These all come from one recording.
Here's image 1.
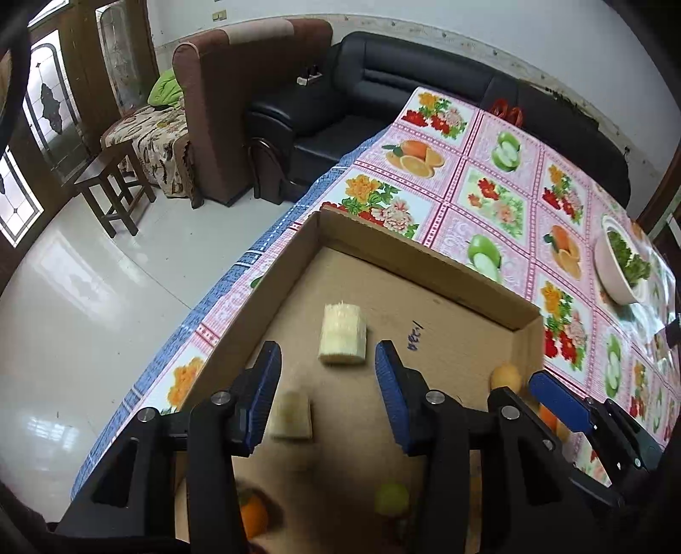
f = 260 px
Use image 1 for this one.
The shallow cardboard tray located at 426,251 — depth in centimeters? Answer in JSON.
{"answer_cm": 17.7}
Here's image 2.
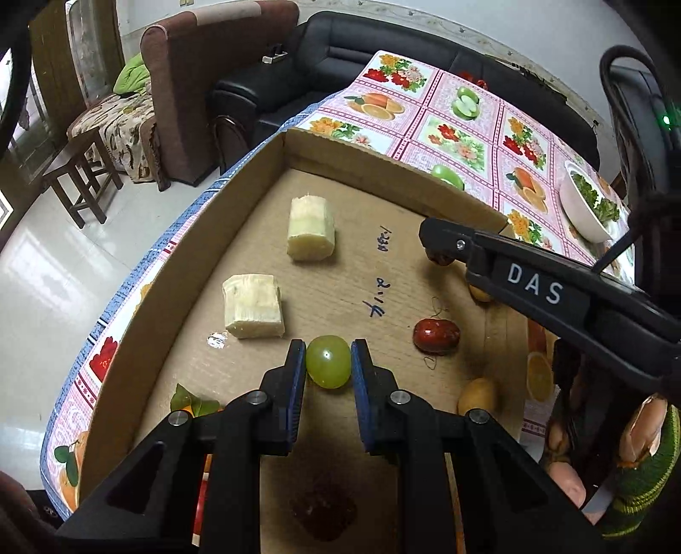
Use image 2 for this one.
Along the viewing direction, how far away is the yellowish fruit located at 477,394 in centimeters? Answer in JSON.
{"answer_cm": 12.2}
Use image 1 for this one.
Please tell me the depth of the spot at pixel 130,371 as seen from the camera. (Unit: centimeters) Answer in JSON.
{"answer_cm": 84.0}
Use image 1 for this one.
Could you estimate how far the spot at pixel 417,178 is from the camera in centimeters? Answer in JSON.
{"answer_cm": 27.7}
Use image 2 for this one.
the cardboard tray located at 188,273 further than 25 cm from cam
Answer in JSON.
{"answer": false}
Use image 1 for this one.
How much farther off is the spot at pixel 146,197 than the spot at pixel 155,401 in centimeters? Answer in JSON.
{"answer_cm": 125.9}
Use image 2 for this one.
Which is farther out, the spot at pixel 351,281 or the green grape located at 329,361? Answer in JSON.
{"answer": "spot at pixel 351,281"}
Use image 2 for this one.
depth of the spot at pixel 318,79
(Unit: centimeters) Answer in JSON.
{"answer_cm": 107.1}
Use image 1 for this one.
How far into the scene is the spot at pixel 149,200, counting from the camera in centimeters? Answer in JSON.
{"answer_cm": 138.9}
